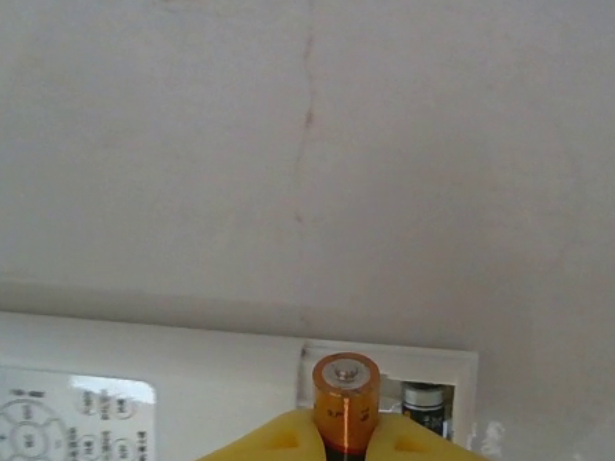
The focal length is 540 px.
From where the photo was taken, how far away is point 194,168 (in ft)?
0.429

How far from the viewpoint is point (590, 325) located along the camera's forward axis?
0.115 metres

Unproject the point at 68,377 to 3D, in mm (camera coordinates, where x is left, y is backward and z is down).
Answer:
(54, -125, 34)

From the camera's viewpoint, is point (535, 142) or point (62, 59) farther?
point (62, 59)

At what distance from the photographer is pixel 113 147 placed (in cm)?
13.5

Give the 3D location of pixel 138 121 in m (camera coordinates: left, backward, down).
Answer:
(0.040, -0.133, -0.026)

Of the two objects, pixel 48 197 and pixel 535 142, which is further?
pixel 48 197

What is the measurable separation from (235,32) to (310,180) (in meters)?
0.037

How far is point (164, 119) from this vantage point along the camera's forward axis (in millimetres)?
131

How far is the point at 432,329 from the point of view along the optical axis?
12.3cm

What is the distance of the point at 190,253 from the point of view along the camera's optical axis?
0.438 feet

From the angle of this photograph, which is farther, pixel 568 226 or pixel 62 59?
pixel 62 59

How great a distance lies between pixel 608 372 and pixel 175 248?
0.105 m

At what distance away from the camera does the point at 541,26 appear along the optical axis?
4.39 inches

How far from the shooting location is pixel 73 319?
0.445ft
